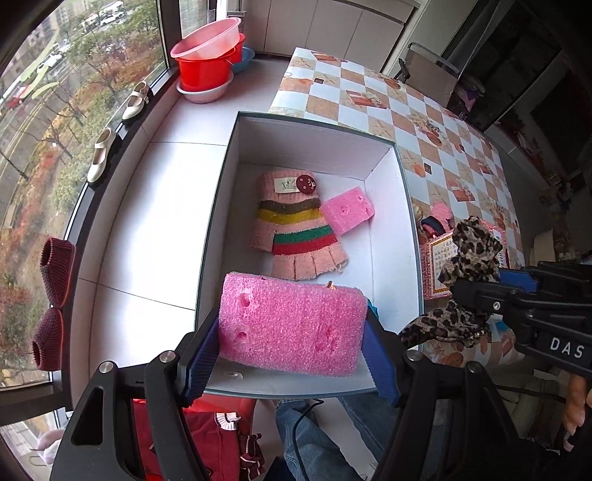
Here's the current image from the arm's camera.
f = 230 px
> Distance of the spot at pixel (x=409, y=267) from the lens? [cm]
Approximately 21.9 cm.
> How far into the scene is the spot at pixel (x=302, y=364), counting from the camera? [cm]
Approximately 9.9 cm.
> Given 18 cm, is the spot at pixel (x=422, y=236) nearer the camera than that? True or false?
False.
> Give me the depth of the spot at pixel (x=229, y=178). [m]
Approximately 0.247 m.
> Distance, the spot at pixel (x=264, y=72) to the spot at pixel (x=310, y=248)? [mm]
Approximately 1541 mm.
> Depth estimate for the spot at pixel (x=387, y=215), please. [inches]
Approximately 10.7 in.
